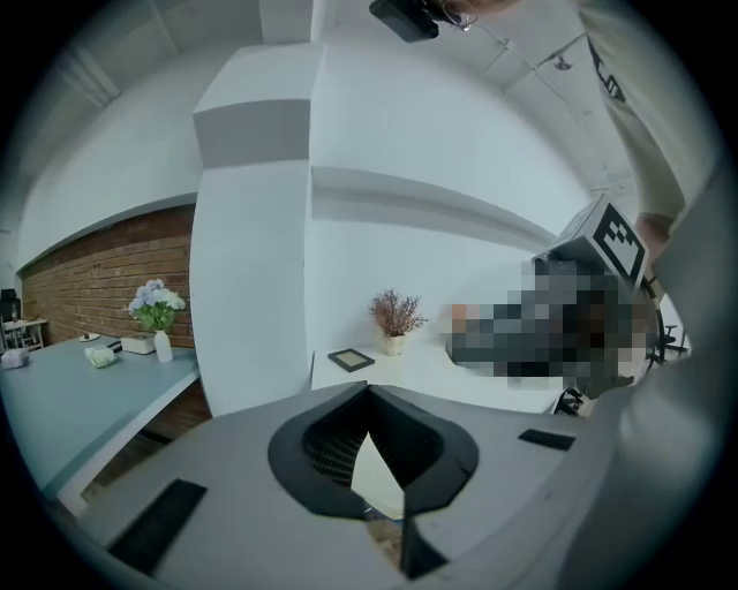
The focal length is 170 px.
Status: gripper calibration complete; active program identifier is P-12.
Query: If you measured straight from the dried plant at (397, 318) to point (477, 348) with a ruler, what would you get (centimetres)?
Result: 55.2
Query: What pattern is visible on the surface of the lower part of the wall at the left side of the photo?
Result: A brick pattern.
Query: Range to point (441, 218) (centimetres)?
Result: 80.9
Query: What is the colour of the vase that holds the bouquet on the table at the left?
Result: White.
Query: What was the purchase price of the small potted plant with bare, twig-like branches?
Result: The photo cannot show its price.
Query: Which of the two, point (349, 206) or point (356, 176), is further from the camera?
Result: point (349, 206)
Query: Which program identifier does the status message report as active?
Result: The active program identifier is P-12.
